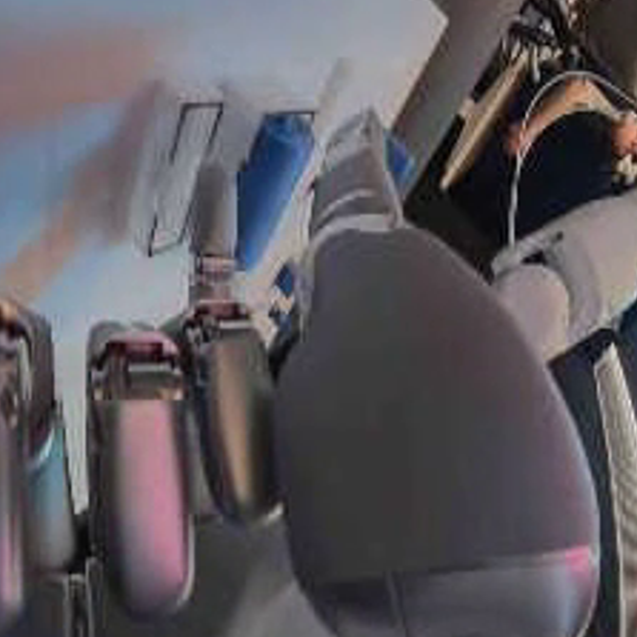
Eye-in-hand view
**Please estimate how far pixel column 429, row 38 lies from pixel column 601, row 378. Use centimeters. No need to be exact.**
Around 322 cm

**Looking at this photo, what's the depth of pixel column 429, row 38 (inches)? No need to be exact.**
Around 11 in

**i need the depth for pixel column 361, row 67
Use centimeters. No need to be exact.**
Around 21 cm

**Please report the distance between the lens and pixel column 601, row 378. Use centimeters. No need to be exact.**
Around 261 cm

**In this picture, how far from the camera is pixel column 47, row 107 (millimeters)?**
Around 75 mm

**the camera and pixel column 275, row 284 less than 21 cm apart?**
No

